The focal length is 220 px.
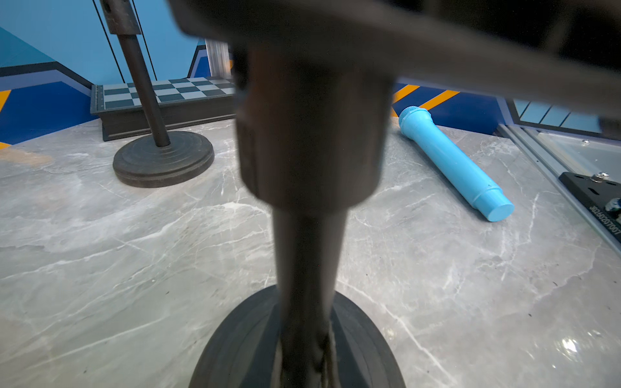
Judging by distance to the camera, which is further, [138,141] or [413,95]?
[413,95]

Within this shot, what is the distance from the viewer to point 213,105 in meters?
0.385

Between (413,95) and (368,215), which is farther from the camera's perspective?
(413,95)

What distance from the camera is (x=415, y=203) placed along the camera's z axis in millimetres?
253

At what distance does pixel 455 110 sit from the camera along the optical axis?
1.634 ft

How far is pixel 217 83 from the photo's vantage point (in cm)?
44.7

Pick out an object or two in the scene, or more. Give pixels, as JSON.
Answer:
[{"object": "thicker collar", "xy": [312, 134]}]

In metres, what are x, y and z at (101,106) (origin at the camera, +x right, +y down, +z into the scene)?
(-0.297, -0.115, 0.319)

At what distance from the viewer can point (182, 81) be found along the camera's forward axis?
44.9 centimetres

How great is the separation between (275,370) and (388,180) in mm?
261

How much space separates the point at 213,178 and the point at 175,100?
7.14 inches

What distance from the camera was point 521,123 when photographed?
0.472 m

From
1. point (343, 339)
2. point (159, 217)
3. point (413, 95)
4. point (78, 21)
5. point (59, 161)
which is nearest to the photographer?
point (343, 339)

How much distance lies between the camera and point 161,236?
0.195 m

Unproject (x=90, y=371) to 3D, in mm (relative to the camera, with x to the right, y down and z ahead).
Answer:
(-119, 95, 121)

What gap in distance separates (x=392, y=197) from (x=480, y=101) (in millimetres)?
399

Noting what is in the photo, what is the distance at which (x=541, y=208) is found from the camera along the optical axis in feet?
0.853

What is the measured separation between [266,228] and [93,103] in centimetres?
33.7
